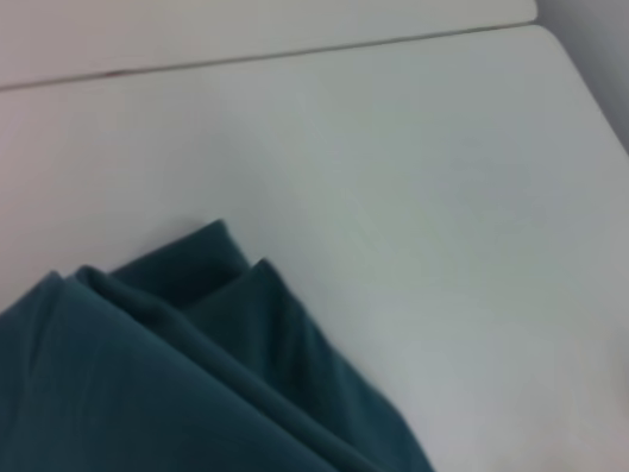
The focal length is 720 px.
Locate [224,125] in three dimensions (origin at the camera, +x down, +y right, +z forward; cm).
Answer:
(-6.9, -5.6, 45.4)

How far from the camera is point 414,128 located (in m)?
0.55

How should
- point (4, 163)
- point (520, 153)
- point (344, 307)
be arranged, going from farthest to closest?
point (520, 153)
point (344, 307)
point (4, 163)

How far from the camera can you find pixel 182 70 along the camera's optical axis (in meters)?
0.46

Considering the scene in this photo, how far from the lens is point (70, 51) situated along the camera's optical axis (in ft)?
1.37

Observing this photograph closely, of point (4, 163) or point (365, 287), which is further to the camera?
point (365, 287)

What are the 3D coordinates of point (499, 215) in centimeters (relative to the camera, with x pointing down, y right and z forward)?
(-1.6, 14.3, 55.7)

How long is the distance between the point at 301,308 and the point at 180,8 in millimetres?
212

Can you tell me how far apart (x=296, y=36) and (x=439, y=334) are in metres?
0.23

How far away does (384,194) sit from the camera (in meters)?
0.50

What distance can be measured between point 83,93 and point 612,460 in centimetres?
42.4

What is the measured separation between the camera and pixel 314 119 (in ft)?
1.63

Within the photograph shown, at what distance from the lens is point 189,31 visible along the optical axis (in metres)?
0.47

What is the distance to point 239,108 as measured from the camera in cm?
46.7

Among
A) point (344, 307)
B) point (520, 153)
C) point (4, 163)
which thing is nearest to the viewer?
point (4, 163)

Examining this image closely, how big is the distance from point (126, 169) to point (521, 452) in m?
0.30

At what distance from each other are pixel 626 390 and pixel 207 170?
1.166ft

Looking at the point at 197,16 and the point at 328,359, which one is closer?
the point at 328,359

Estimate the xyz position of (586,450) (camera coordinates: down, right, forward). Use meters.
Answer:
(0.148, 0.188, 0.498)

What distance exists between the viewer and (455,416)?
1.480 ft

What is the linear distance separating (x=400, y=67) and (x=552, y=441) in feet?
0.98

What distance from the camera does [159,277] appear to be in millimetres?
385
